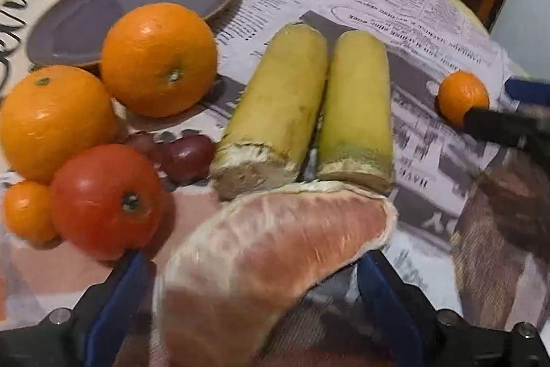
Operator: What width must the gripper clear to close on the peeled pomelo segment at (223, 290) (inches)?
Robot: 1.6
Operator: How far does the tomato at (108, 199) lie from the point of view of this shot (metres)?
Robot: 0.100
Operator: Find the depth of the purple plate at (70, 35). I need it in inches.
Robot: 8.4
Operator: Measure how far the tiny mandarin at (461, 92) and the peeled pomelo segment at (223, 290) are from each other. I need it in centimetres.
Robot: 17.3
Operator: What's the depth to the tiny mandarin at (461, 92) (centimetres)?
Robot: 15.5
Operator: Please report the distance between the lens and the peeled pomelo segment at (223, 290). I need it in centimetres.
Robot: 9.5
